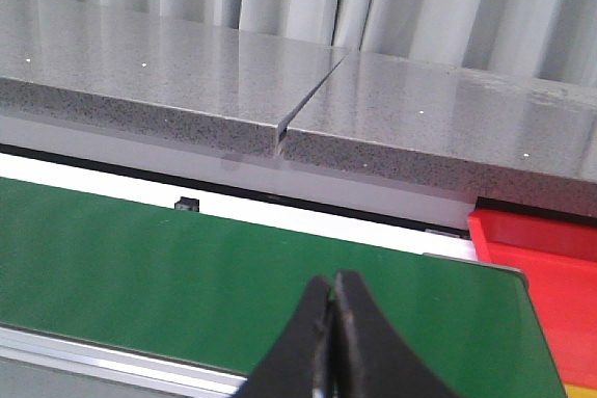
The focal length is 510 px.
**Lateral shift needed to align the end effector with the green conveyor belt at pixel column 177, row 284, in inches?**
3.8 in left, more or less.

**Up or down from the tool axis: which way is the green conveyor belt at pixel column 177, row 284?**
Move down.

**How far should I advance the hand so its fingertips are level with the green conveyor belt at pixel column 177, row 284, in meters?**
Approx. 0.172 m.

